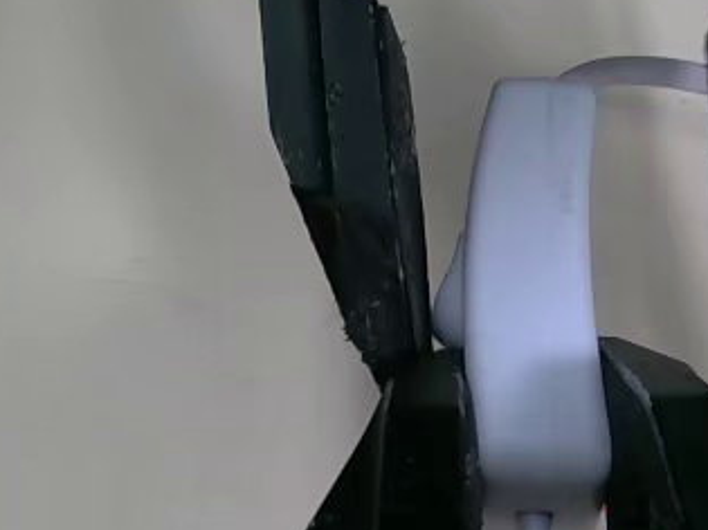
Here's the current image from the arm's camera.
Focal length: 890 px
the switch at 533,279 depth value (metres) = 0.090
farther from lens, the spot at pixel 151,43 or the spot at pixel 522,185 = spot at pixel 151,43
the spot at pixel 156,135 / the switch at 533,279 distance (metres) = 0.136
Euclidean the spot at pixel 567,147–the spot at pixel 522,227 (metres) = 0.012
